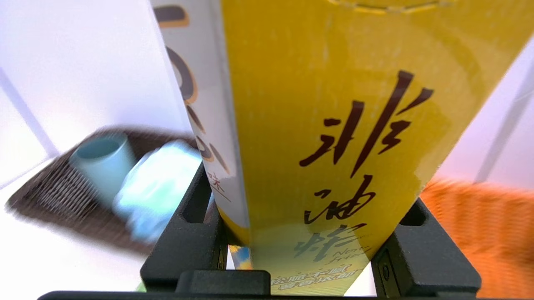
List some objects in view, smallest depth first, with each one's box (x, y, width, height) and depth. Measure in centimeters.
light blue cloth: [113, 141, 89, 102]; 33.7 cm
teal cup: [69, 134, 67, 75]; 37.7 cm
dark brown woven basket: [7, 128, 190, 125]; 42.6 cm

